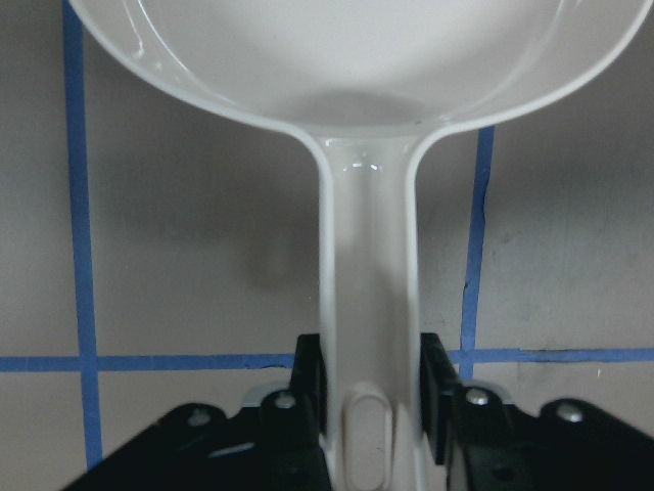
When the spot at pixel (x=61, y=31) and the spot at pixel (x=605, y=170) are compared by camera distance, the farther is the spot at pixel (x=605, y=170).
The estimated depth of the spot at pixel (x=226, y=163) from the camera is 27.6 cm.
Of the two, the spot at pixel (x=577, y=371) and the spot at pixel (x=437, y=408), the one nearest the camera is the spot at pixel (x=437, y=408).
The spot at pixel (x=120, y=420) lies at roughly 29.2 cm from the camera.
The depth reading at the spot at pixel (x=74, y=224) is 27.0 cm.
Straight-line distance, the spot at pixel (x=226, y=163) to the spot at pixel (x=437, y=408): 20.0 cm.
